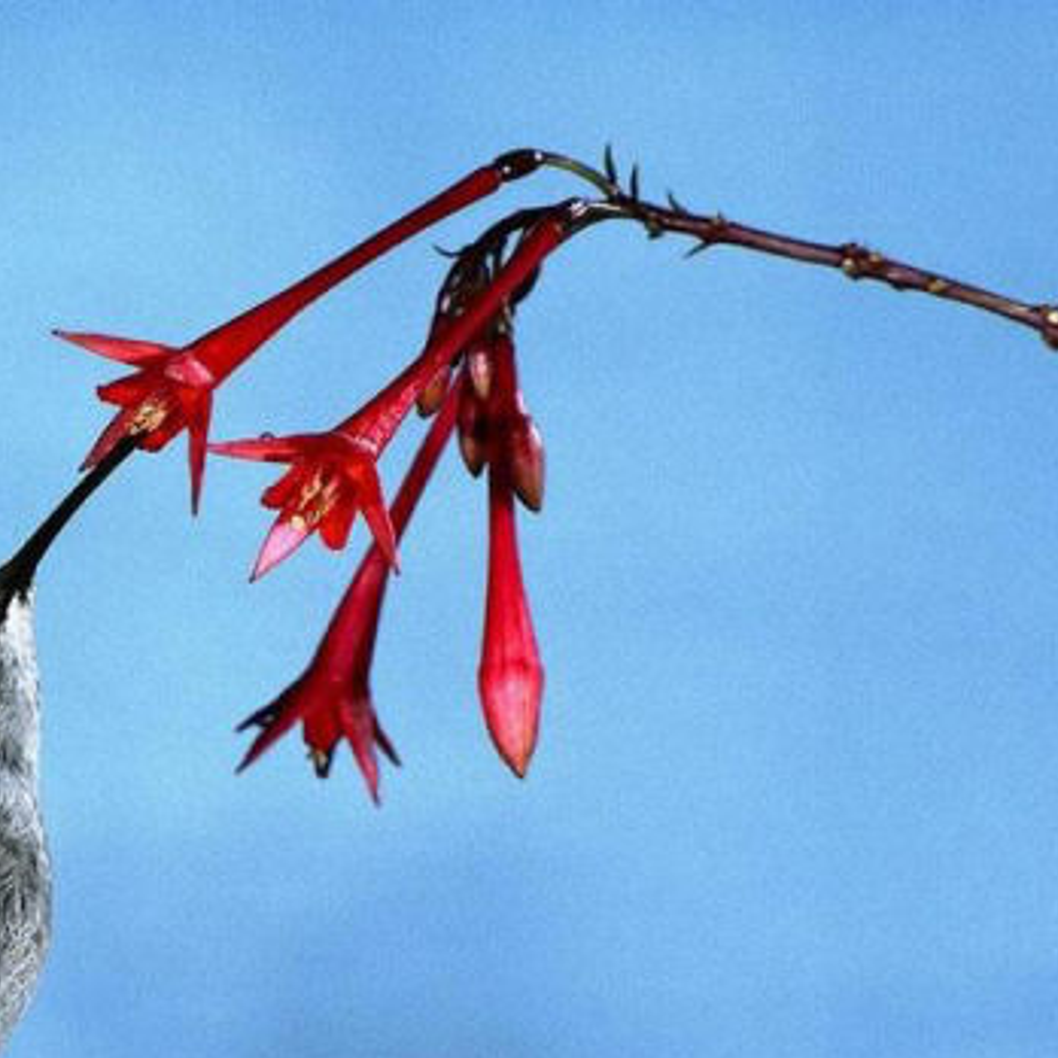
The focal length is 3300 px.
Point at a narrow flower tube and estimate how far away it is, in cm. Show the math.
Pixel: (232, 342)
Edges: (86, 457), (530, 153)
Apparent span = sqrt((530 - 86)^2 + (457 - 153)^2) = 538 px
True span: about 5.3 cm
Depth = focal length * true span / apparent span = 3300 * 5.3 / 538 = 32.5 cm
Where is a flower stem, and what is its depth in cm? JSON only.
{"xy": [849, 262], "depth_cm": 31.6}
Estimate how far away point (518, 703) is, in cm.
35.4
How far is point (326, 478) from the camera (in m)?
0.331
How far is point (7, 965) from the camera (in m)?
0.365
